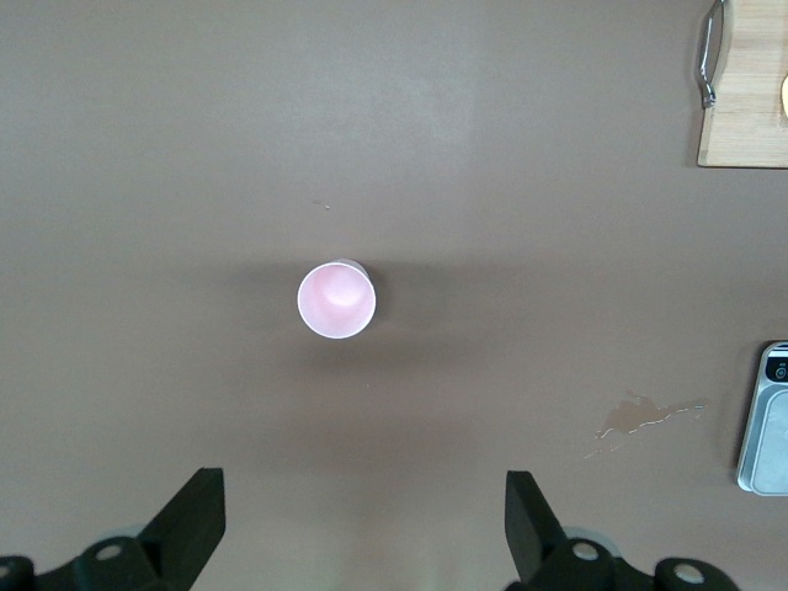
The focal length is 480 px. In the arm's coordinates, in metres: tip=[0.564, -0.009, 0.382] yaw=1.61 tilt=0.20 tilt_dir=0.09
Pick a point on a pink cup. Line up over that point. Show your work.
Pink cup: at (337, 301)
Going straight down, the gripper lands at: (384, 258)
Gap right in the image ~ -0.054 m
Gap up in the image ~ -0.046 m
Image right, in the arm's axes = (cos(yaw), sin(yaw)) = (cos(1.61), sin(1.61)) = (-0.039, 0.999)
Image up, in the arm's axes = (-sin(yaw), cos(yaw)) = (-0.999, -0.039)
Move = gap right * image right + gap up * image up = -0.054 * (-0.039, 0.999) + (-0.046) * (-0.999, -0.039) = (0.048, -0.052) m
New position = tip + move = (0.564, -0.009) + (0.048, -0.052) = (0.612, -0.061) m
Distance to move = sqrt(0.048**2 + (-0.052)**2) = 0.071 m
Lined up to begin with (within 0.02 m)? 0.071 >= 0.02, so no
